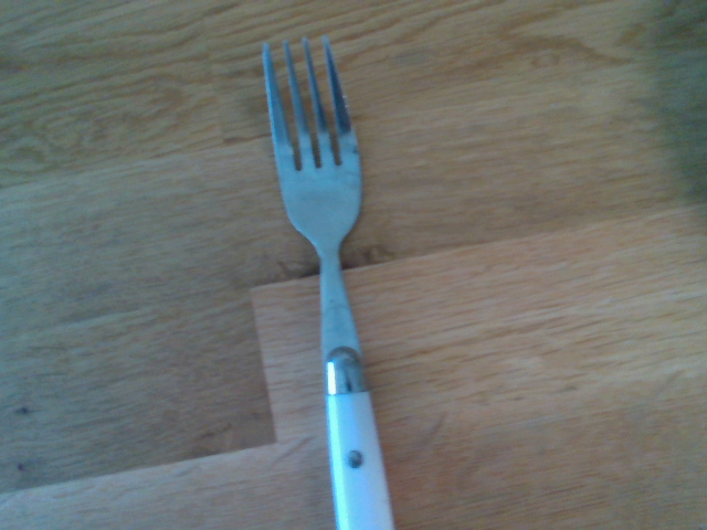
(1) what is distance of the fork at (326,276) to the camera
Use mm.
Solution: approximately 217 mm
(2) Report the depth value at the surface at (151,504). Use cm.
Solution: approximately 21.5 cm
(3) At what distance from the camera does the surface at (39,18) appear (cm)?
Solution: approximately 24.9 cm
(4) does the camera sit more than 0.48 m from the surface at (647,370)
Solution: no
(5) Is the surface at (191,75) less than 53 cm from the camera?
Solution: yes
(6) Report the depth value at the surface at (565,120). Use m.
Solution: approximately 0.226 m
